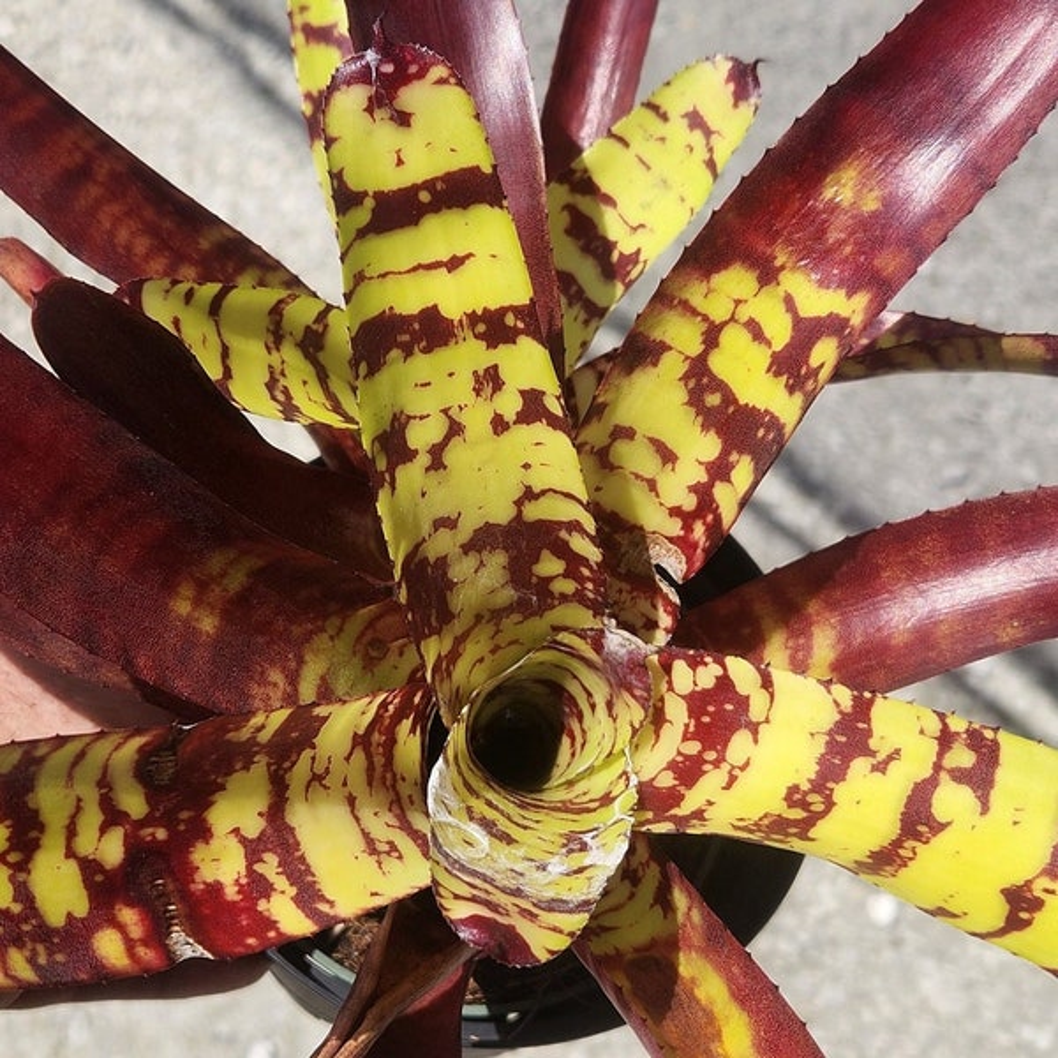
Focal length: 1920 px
### If I'm looking through this camera, how far away is the variegated leaf at (x=452, y=376) in cm?
39.4 cm, roughly.

